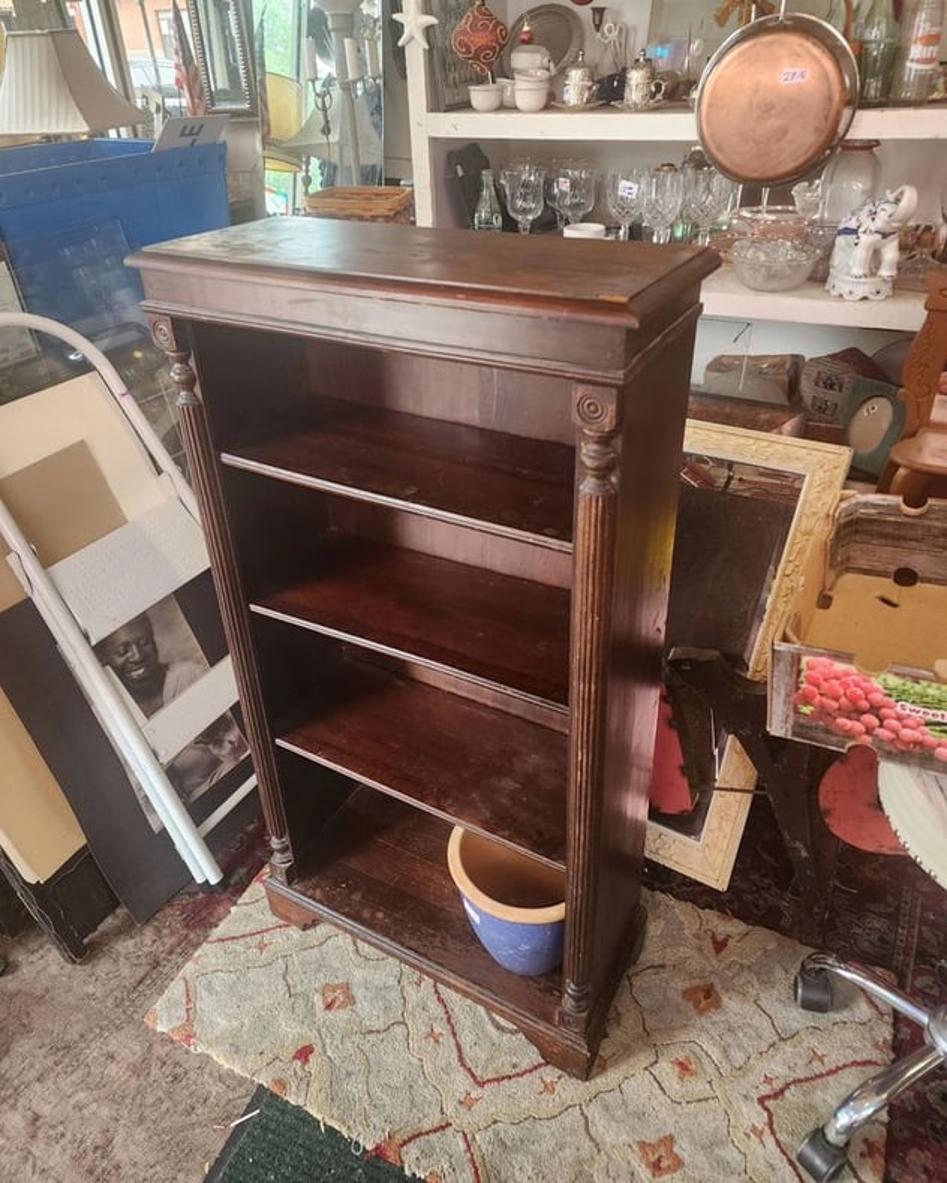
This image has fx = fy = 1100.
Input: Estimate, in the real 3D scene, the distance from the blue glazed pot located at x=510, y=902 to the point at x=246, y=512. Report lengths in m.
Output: 0.63
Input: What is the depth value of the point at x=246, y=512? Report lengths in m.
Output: 1.30
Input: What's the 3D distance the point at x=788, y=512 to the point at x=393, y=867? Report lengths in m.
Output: 0.74
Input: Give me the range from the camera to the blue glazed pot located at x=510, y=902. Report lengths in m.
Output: 1.49
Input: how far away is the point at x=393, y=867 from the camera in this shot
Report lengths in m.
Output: 1.58
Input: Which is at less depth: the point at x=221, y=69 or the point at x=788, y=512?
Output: point at x=788, y=512
